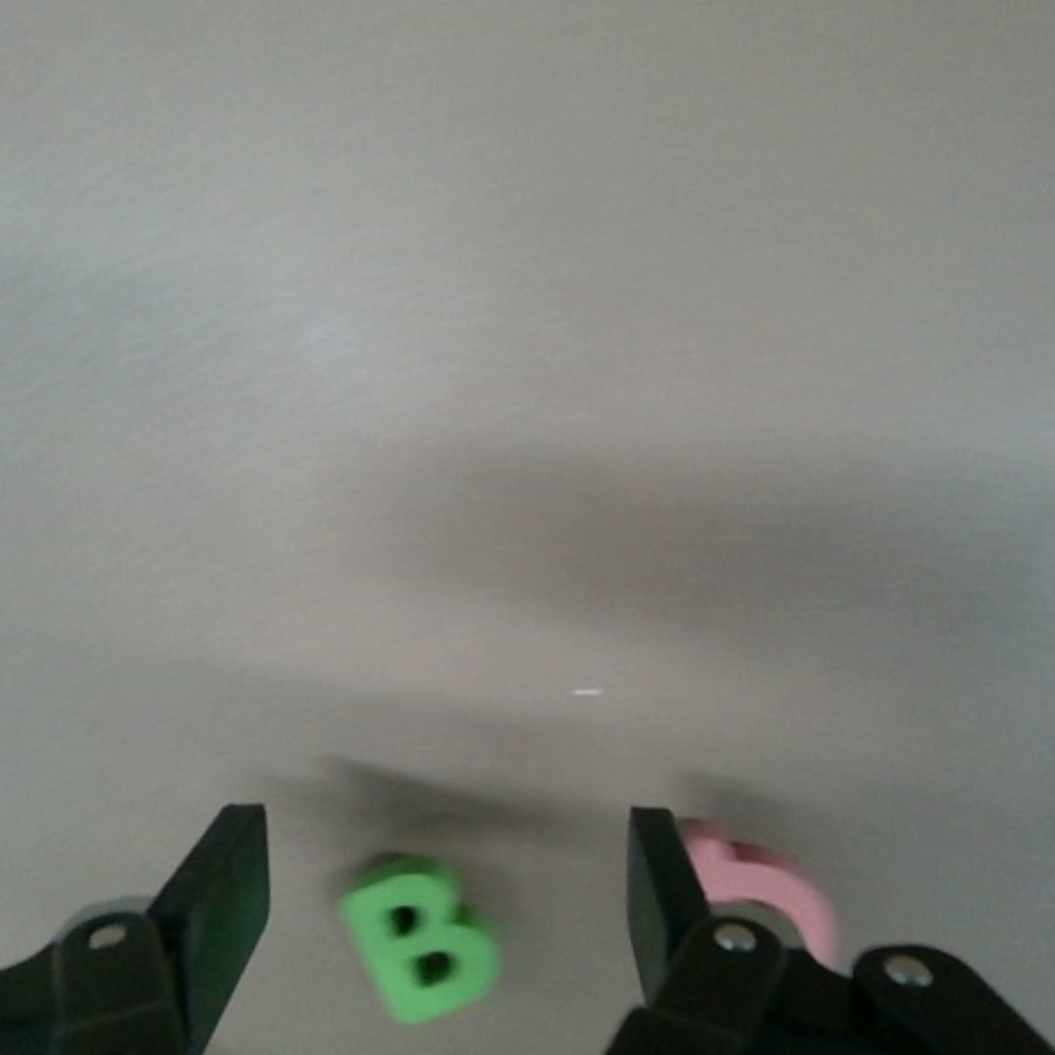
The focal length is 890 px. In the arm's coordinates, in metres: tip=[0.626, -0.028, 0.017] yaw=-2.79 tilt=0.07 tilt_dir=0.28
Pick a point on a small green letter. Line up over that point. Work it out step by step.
Small green letter: pixel (430, 955)
Going straight down, the gripper lands at: (459, 827)
Error right in the picture ~ -0.007 m
Error up in the picture ~ -0.028 m
Picture right, in the arm's axes = (cos(yaw), sin(yaw)) = (cos(-2.79), sin(-2.79)) = (-0.939, -0.344)
Picture up, in the arm's axes = (-sin(yaw), cos(yaw)) = (0.344, -0.939)
Move = error right * picture right + error up * picture up = -0.007 * (-0.939, -0.344) + (-0.028) * (0.344, -0.939) = (-0.003, 0.029) m
Target = tip + move = (0.626, -0.028) + (-0.003, 0.029) = (0.623, 0.001) m
Distance to move = sqrt((-0.003)**2 + 0.029**2) = 0.029 m
Already lined up (within 0.02 m)? 0.029 >= 0.02, so no
